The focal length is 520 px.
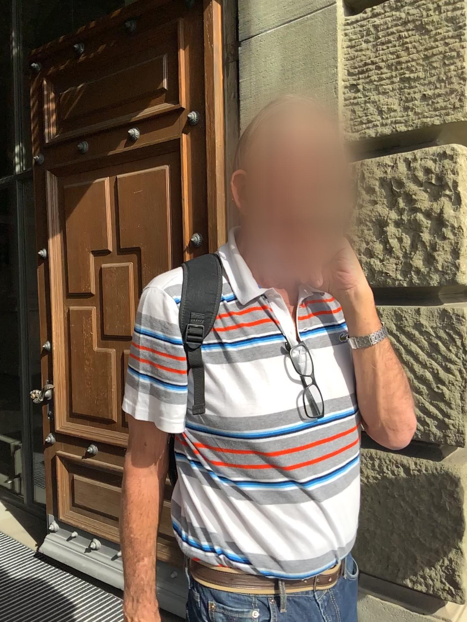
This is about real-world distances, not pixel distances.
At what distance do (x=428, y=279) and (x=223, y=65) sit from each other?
3.98 feet

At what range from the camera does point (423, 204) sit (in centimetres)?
165

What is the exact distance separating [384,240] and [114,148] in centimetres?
147

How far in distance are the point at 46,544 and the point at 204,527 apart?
2.69m

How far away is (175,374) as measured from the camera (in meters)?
0.86

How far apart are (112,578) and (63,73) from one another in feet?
8.69

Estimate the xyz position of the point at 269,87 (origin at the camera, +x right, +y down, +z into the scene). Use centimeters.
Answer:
(15, -84, 201)

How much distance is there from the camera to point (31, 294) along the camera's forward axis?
3508 millimetres

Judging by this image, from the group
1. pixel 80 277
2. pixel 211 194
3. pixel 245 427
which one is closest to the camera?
pixel 245 427

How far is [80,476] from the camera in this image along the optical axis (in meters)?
2.83

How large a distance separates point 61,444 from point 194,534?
2.29 meters

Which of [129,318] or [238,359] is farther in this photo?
[129,318]

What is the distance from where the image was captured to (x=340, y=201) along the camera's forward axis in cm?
184

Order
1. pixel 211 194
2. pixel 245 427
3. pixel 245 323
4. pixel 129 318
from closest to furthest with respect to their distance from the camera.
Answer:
pixel 245 427 → pixel 245 323 → pixel 211 194 → pixel 129 318

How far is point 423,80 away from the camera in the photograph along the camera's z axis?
5.44 feet

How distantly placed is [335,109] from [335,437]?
51.3 inches

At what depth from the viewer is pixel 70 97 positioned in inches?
108

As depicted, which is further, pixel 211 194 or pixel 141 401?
pixel 211 194

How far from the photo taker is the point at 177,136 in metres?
2.33

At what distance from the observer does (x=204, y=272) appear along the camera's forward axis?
904 millimetres

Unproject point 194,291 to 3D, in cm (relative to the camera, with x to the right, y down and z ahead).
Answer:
(-6, -2, 88)

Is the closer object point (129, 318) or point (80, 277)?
point (129, 318)

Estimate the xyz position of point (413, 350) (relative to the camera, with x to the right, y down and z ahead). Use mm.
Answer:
(588, 149, 1688)
